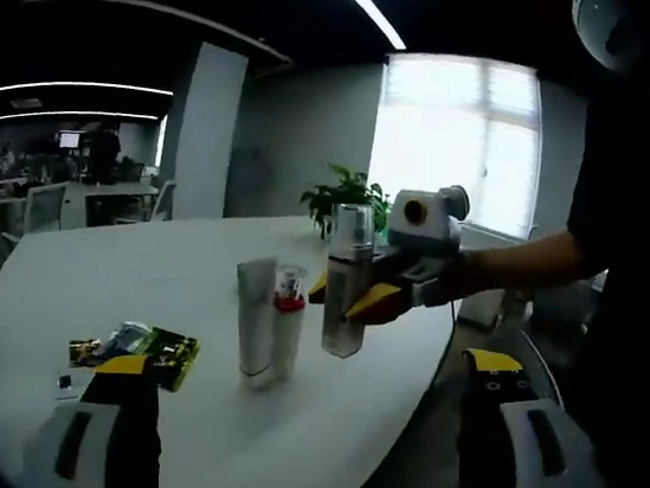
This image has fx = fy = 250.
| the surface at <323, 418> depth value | 26cm |
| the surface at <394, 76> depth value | 232cm |
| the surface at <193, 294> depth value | 49cm |
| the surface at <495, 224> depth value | 195cm |
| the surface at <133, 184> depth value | 226cm |
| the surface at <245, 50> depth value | 253cm |
